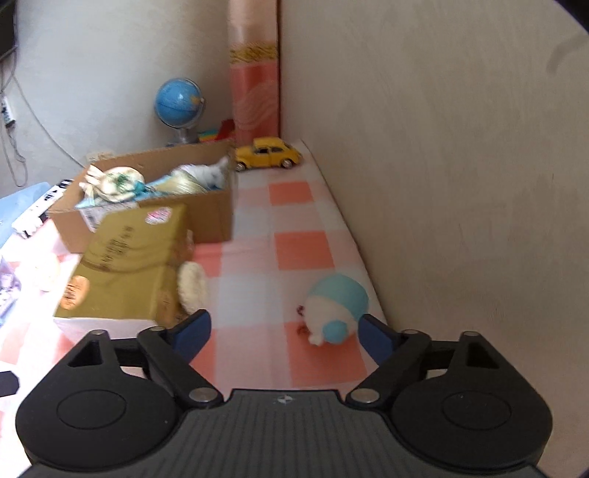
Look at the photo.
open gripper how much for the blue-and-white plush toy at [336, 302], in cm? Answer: 4.6
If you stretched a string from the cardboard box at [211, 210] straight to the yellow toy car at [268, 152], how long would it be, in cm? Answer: 19.4
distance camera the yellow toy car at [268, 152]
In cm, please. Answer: 40.8
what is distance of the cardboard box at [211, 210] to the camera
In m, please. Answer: 0.258
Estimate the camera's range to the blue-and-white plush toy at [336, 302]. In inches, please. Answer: 7.1
